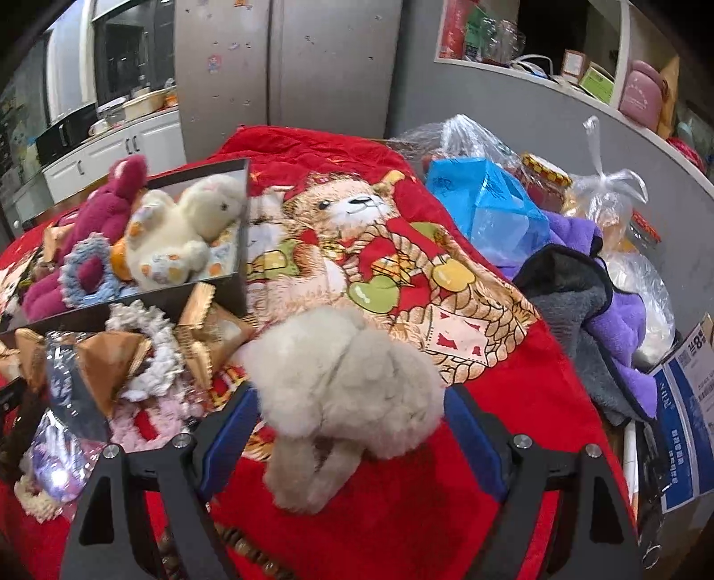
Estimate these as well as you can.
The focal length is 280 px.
What is the distance between the camera and the beige plush at (344, 392)?
A) 0.060 m B) 0.091 m
B) 0.091 m
What's the z-distance of the jar at (547, 180) from the camera?
A) 0.852 m B) 0.527 m C) 0.201 m D) 0.325 m
C) 0.201 m
Between the jar at (547, 180) and the beige plush at (344, 392), what's the distance?
A) 0.140 m B) 0.036 m C) 0.071 m D) 0.276 m
D) 0.276 m
Tell me which of the point at (245, 212) and the point at (439, 171) is more distant from the lens.
A) the point at (439, 171) B) the point at (245, 212)
A) the point at (439, 171)
depth from camera for the point at (455, 129)
A) 0.618 m B) 0.347 m
B) 0.347 m
How far is the point at (584, 276) from where the picture was taken?
A) 0.150 m B) 0.291 m
A) 0.150 m
In this picture, how far from the camera is the point at (450, 401)?
A) 0.106 m B) 0.052 m C) 0.218 m D) 0.448 m
A) 0.106 m
